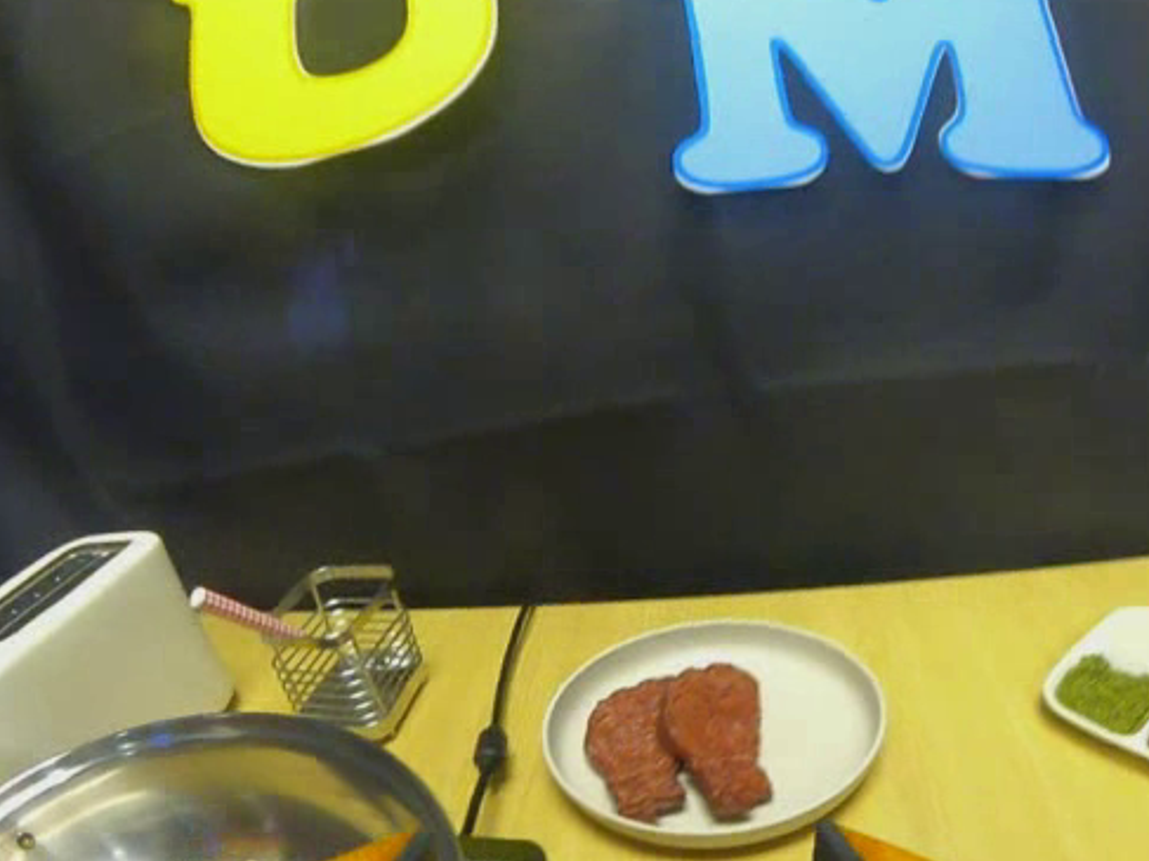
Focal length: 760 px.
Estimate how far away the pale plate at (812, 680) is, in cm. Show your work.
Physical span ≈ 20.5 cm
Edges: (543, 734), (883, 734)
Span in pixels = 883 - 543 = 340 px
Distance = focal length * physical span / span in pixels = 760 * 20.5 / 340 = 45.8 cm
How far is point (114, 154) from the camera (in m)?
0.502
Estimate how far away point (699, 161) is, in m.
0.509
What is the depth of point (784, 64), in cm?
46.3
